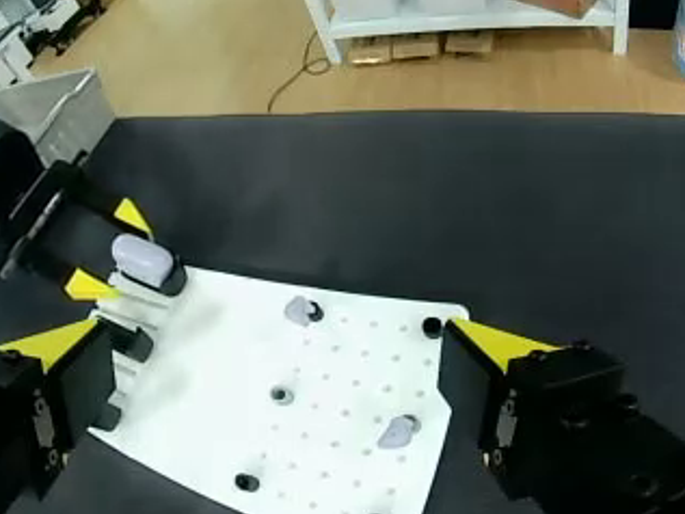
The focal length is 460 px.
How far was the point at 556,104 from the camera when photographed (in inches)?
50.77

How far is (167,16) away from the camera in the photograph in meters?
2.51

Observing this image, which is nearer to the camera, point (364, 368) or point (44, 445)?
point (44, 445)

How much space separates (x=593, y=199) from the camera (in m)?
0.29

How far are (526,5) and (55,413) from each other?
5.547 ft

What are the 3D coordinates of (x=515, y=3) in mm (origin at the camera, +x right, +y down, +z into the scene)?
(636, -849, 1342)

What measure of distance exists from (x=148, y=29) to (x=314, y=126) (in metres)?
2.75

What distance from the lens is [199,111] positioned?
179.3cm

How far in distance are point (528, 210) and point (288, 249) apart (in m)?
0.18

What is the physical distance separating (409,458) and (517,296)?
0.387 ft

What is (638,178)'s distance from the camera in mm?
285

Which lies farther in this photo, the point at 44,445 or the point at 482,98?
the point at 482,98

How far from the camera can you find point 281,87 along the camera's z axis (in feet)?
5.63

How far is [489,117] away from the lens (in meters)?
0.36

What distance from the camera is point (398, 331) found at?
0.928ft

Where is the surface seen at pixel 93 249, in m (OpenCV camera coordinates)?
(-0.247, 0.001, 0.413)

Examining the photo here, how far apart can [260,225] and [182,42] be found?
7.615 ft

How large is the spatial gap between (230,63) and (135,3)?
5.872 ft

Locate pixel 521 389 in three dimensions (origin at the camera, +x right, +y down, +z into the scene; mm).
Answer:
(33, 26, 78)

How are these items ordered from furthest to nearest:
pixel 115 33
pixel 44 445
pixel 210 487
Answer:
pixel 115 33, pixel 210 487, pixel 44 445

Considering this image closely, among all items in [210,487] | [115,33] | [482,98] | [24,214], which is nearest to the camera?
[210,487]

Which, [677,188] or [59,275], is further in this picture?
[59,275]

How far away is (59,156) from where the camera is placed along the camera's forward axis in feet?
1.52
